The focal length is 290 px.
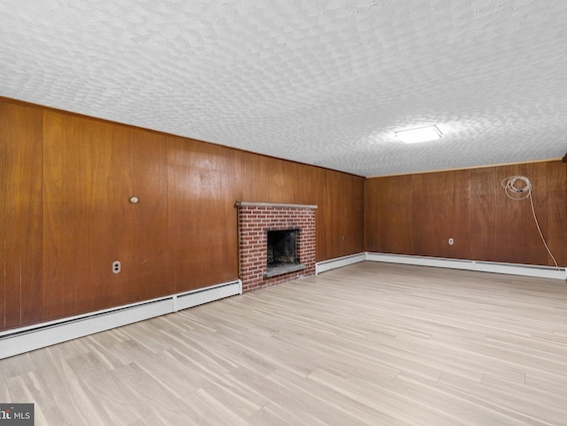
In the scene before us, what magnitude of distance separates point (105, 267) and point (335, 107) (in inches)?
108

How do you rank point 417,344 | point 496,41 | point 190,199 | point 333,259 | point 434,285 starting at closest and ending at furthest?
point 496,41, point 417,344, point 190,199, point 434,285, point 333,259

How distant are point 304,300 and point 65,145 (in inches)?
124

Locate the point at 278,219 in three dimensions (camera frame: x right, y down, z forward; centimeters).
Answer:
(-8, 11, 488)

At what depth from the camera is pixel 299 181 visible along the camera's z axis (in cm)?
541

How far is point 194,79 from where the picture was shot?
209cm

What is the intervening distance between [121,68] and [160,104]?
2.11 ft

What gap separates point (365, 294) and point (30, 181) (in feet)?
13.1

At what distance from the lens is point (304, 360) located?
2303 mm

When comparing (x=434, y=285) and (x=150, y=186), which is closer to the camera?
(x=150, y=186)

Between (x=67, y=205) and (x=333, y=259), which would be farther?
(x=333, y=259)

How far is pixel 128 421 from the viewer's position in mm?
1640

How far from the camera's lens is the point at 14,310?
2434 millimetres

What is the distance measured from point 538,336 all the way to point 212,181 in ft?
12.6

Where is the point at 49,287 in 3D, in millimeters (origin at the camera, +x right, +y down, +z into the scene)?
(-2079, 663, 2617)

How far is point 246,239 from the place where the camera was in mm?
4321

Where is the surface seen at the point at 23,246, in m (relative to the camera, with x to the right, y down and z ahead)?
(-2.19, 0.29, 2.49)

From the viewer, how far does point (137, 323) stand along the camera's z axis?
123 inches

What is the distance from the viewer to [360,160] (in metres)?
5.15

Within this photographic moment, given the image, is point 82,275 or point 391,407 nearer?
point 391,407

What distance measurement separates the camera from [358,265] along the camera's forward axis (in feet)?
21.4

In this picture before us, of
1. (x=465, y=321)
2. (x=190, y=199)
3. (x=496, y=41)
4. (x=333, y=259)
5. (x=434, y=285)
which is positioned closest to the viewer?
(x=496, y=41)

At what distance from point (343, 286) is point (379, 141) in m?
2.27
